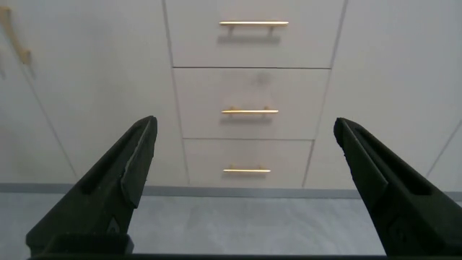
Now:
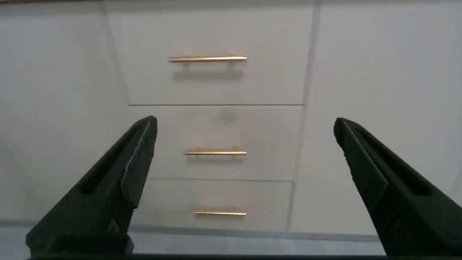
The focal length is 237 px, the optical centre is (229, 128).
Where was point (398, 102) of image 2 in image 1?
[408, 65]
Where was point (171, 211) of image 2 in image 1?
[199, 171]
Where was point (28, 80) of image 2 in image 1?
[83, 43]
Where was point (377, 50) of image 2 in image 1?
[396, 17]
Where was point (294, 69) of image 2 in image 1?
[325, 34]
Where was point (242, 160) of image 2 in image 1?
[270, 120]
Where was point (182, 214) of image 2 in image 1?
[210, 174]
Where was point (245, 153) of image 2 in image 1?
[275, 112]
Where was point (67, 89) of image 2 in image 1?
[119, 51]
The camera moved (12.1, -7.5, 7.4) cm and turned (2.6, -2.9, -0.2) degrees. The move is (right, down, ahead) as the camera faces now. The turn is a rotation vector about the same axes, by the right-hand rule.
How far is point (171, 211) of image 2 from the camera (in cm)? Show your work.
In image 1: (199, 171)
Lens distortion: small
With the camera's turn undone = (199, 171) rotated by (-2.6, 2.9, 0.2) degrees = (211, 182)
Parallax in x = 211 - 171 = 40 px
Pixels from centre = 211 - 229 = -18 px
Depth = (focal length * move right - pixels from centre * move ahead) / parallax = (237 * 12.1 - (-18) * 7.4) / 40 = (2867.7 - (-133.2)) / 40 = 3000.9 / 40 = 75.0 cm
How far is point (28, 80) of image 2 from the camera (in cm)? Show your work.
In image 1: (83, 43)
Lens distortion: small
With the camera's turn undone = (83, 43) rotated by (-2.6, 2.9, 0.2) degrees = (101, 57)
Parallax in x = 101 - 28 = 73 px
Pixels from centre = 101 - 229 = -128 px
Depth = (focal length * move right - pixels from centre * move ahead) / parallax = (237 * 12.1 - (-128) * 7.4) / 73 = (2867.7 - (-947.2)) / 73 = 3814.9 / 73 = 52.3 cm
